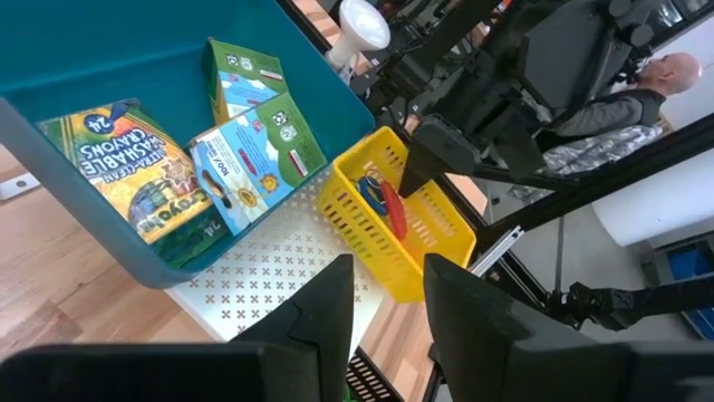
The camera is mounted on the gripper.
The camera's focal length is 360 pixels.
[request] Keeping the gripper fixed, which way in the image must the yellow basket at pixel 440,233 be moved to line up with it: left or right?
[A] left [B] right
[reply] [A] left
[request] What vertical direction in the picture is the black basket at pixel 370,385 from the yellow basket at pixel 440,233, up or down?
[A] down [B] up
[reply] [A] down
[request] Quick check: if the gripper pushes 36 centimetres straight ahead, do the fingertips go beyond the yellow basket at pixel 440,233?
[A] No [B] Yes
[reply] [B] Yes
